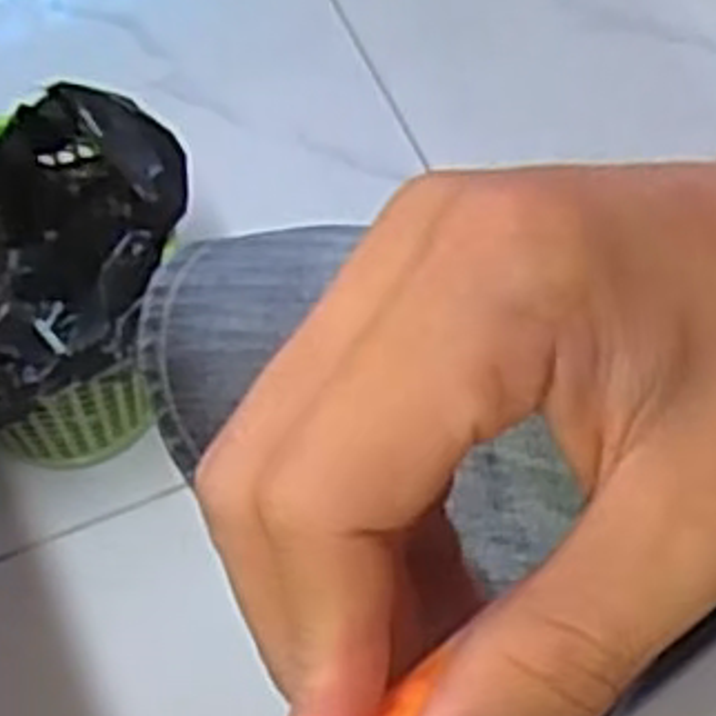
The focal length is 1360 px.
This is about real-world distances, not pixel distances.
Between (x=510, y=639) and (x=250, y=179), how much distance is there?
927 mm

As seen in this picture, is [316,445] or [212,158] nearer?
[316,445]

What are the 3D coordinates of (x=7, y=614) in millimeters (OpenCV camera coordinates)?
(-247, 180, 946)

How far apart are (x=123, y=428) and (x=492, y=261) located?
77.8 cm

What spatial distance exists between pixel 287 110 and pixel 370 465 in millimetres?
989

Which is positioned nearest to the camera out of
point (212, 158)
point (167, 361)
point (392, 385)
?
point (392, 385)

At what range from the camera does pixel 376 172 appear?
1.111 meters

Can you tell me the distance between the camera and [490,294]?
0.611 ft

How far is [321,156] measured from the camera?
43.77 inches

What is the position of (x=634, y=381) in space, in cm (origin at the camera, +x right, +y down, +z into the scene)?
(3.9, 0.3, 19.5)

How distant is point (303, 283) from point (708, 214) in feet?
1.036

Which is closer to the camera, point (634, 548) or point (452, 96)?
point (634, 548)

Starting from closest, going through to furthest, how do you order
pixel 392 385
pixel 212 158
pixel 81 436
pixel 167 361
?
pixel 392 385 < pixel 167 361 < pixel 81 436 < pixel 212 158

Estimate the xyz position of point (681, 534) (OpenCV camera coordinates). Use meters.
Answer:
(0.046, 0.025, 0.195)

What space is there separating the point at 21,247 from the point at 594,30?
0.543m

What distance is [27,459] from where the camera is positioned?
97.3 cm

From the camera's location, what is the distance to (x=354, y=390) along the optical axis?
0.191 metres

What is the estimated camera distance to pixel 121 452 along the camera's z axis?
0.977 metres

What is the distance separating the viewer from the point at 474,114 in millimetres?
1161

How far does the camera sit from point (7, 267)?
92.9 centimetres

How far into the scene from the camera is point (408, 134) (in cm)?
114.5
